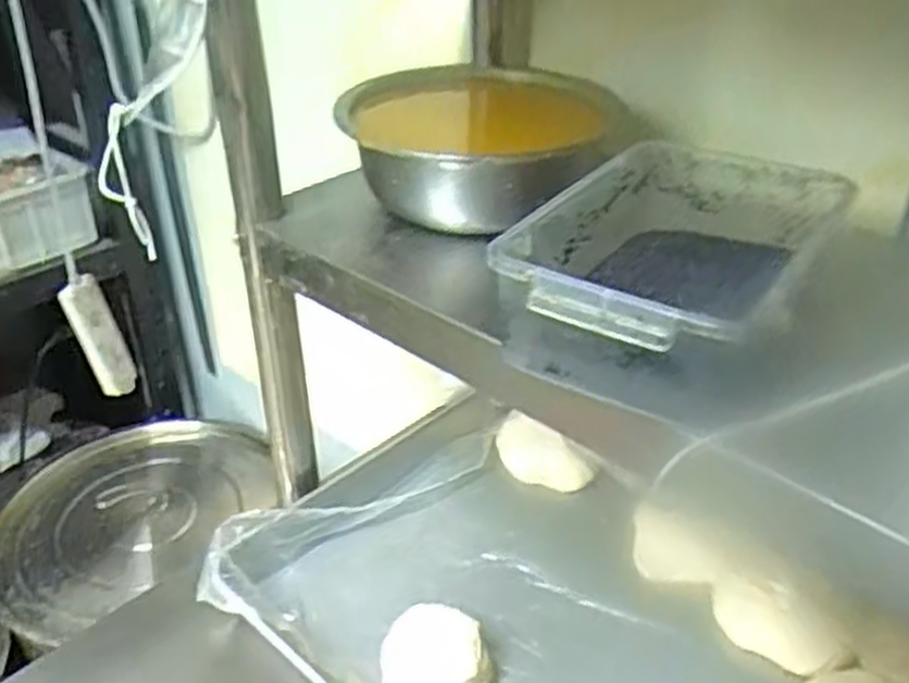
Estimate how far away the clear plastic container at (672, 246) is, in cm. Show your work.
Endpoints: (488, 265), (855, 189)
Physical size: about 20.6 cm
Size in pixels = sqrt((855 - 488)^2 + (265 - 189)^2) = 375 px
Focal length: about 870 px
Depth = focal length * physical size / size in pixels = 870 * 20.6 / 375 = 47.8 cm
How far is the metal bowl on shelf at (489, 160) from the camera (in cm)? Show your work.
Endpoints: (339, 129), (643, 129)
Physical size: about 22.2 cm
Size in pixels = 643 - 339 = 304 px
Depth = focal length * physical size / size in pixels = 870 * 22.2 / 304 = 63.5 cm
